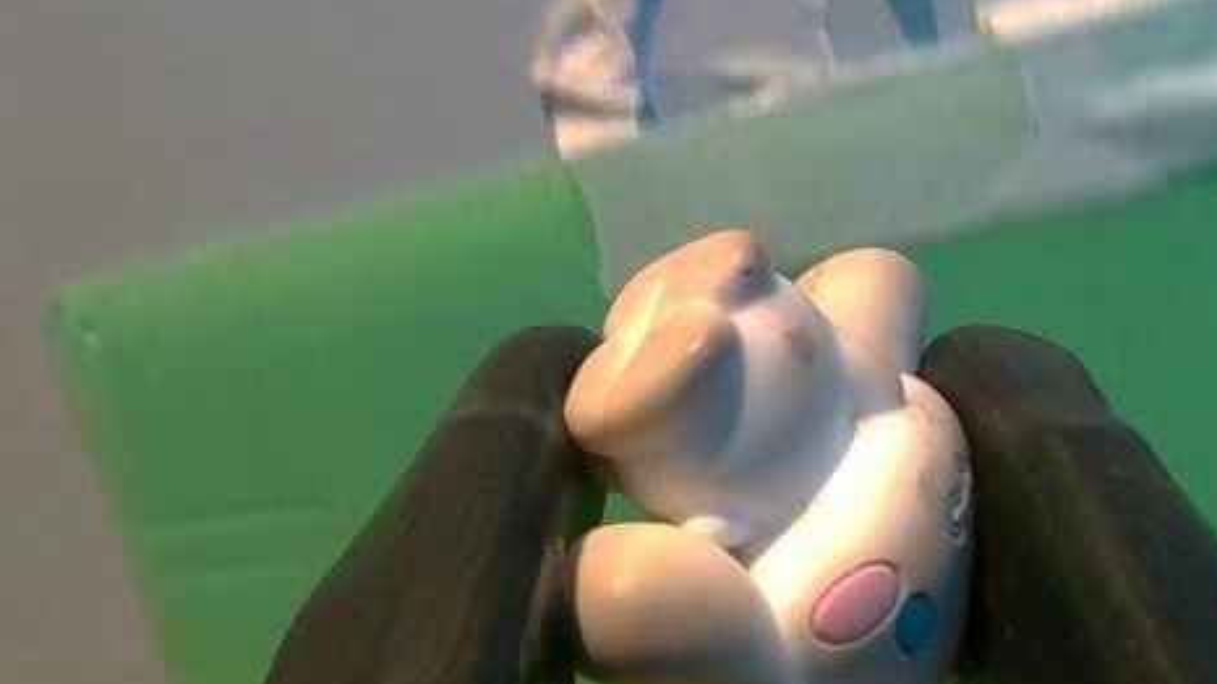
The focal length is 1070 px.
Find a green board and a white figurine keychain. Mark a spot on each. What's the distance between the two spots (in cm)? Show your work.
Green board: at (299, 416), depth ~ 15.5 cm
White figurine keychain: at (766, 536), depth ~ 7.7 cm
Difference in the image plane ~ 6.1 cm
Depth difference = 15.5 - 7.7 = 7.8 cm
Total distance = sqrt(difference in the image plane**2 + depth difference**2) = sqrt(6.1**2 + 7.8**2) = 9.9 cm
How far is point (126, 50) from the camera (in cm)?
15.5
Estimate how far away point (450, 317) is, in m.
0.147
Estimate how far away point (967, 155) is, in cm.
13.0
